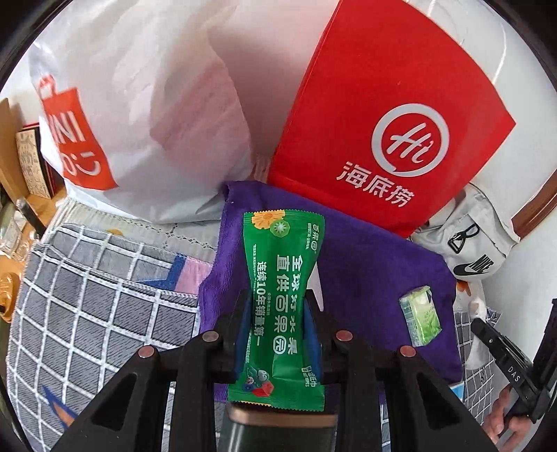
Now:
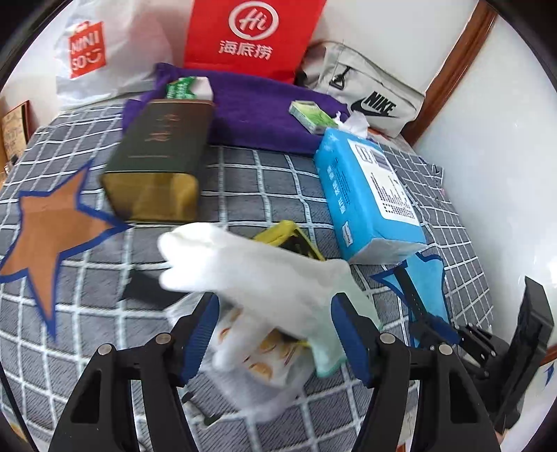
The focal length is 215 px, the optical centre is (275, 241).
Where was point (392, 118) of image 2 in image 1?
[483, 274]
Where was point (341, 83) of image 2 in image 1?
[459, 244]
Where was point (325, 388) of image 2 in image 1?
out of view
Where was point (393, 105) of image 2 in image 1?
[492, 263]
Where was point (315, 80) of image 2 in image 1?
[434, 228]
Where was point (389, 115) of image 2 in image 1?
[482, 272]
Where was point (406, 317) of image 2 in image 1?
out of view
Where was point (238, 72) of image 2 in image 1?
[353, 215]
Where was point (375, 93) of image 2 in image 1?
[484, 256]
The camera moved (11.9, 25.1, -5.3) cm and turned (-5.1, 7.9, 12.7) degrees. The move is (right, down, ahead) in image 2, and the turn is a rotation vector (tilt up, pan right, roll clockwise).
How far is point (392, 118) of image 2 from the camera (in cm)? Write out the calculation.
Match in image 1: (483, 274)
Lens distortion: too large to triangulate
Depth by eye ≈ 40.6 cm
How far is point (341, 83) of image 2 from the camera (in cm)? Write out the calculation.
Match in image 1: (459, 244)
Lens distortion: too large to triangulate
Depth by eye ≈ 34.6 cm
